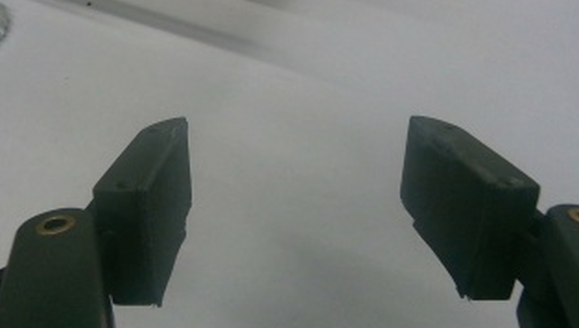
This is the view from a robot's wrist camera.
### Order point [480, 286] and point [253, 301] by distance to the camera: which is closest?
Point [480, 286].

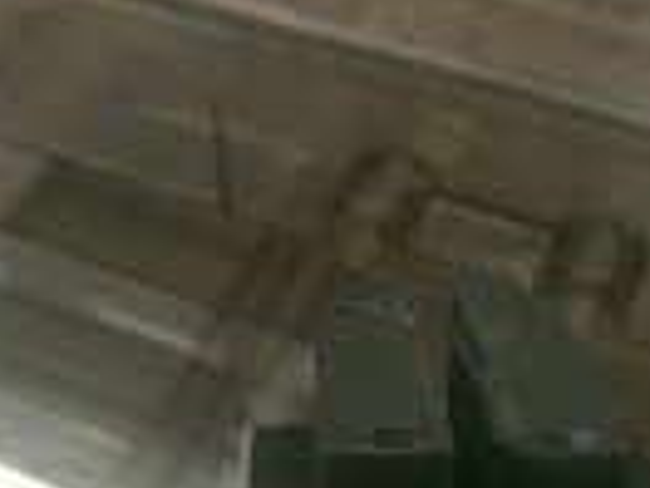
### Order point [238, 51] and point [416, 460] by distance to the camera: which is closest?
Point [416, 460].

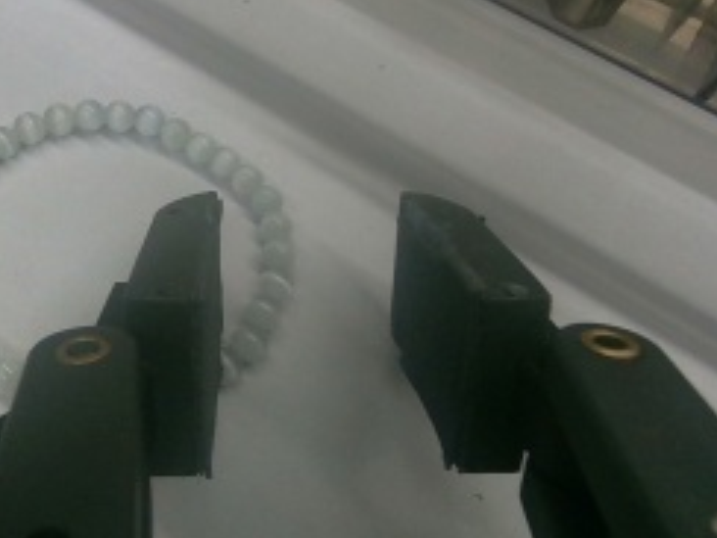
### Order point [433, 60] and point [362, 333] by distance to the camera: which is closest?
Point [362, 333].

